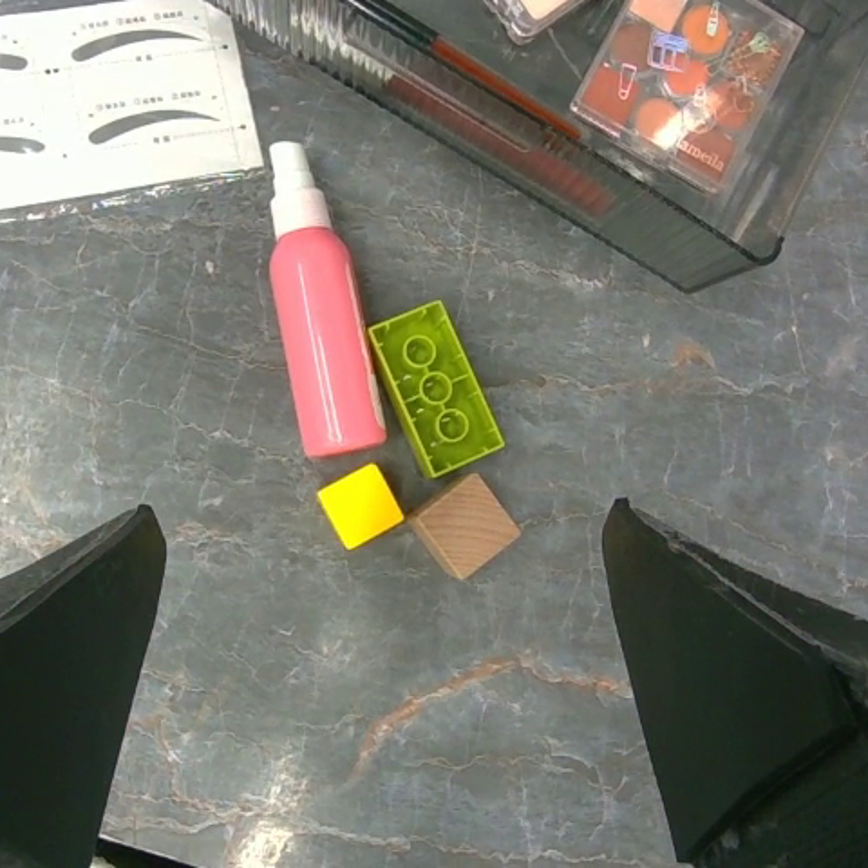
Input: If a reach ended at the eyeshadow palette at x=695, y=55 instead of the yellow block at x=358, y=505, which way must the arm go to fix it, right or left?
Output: left
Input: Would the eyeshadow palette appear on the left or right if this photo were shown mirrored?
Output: left
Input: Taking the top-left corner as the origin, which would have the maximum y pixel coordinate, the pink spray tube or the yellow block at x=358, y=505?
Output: the yellow block
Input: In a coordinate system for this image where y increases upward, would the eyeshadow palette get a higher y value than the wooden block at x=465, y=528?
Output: yes
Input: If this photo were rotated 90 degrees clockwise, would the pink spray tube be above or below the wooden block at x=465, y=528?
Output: above
